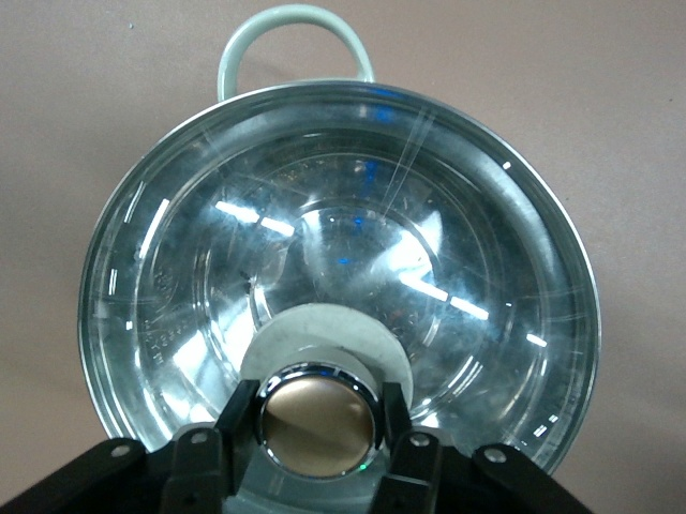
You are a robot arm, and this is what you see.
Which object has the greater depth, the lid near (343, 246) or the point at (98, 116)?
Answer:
The point at (98, 116) is the more distant one.
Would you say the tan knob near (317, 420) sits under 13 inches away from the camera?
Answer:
yes
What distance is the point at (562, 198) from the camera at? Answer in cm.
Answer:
Estimated at 30.1 centimeters.
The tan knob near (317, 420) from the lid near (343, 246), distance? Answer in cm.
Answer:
They're about 14.1 centimeters apart.
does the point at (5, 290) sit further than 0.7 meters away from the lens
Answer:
no
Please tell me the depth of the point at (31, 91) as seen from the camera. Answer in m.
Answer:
Maybe 0.310 meters.
